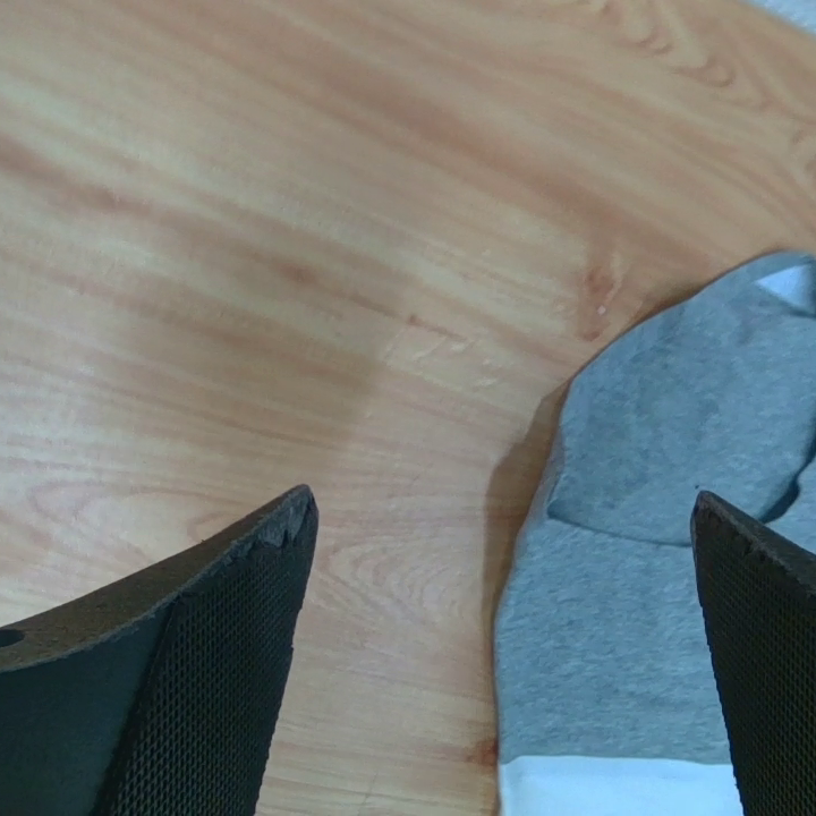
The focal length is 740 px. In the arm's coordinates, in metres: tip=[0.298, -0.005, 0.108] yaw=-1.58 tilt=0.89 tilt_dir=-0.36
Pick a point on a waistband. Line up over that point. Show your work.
Waistband: pixel (621, 785)
Where the gripper would land: (385, 455)
Error right in the picture ~ 0.097 m
Error up in the picture ~ -0.137 m
Picture right, in the arm's axes = (cos(yaw), sin(yaw)) = (cos(-1.58), sin(-1.58)) = (-0.009, -1.000)
Picture up, in the arm's axes = (-sin(yaw), cos(yaw)) = (1.000, -0.009)
Move = error right * picture right + error up * picture up = 0.097 * (-0.009, -1.000) + (-0.137) * (1.000, -0.009) = (-0.138, -0.096) m
New position = tip + move = (0.298, -0.005) + (-0.138, -0.096) = (0.160, -0.101) m
Length of the move = sqrt((-0.138)**2 + (-0.096)**2) = 0.168 m
Lined up before the move (within 0.02 m)? 0.168 >= 0.02, so no
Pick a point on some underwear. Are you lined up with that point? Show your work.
Underwear: pixel (724, 442)
Where the gripper would land: (385, 455)
Error right in the picture ~ 0.135 m
Error up in the picture ~ 0.001 m
Picture right, in the arm's axes = (cos(yaw), sin(yaw)) = (cos(-1.58), sin(-1.58)) = (-0.009, -1.000)
Picture up, in the arm's axes = (-sin(yaw), cos(yaw)) = (1.000, -0.009)
Move = error right * picture right + error up * picture up = 0.135 * (-0.009, -1.000) + 0.001 * (1.000, -0.009) = (0.000, -0.135) m
New position = tip + move = (0.298, -0.005) + (0.000, -0.135) = (0.298, -0.140) m
Length of the move = sqrt(0.000**2 + (-0.135)**2) = 0.135 m
Lined up (within 0.02 m)? 0.135 >= 0.02, so no
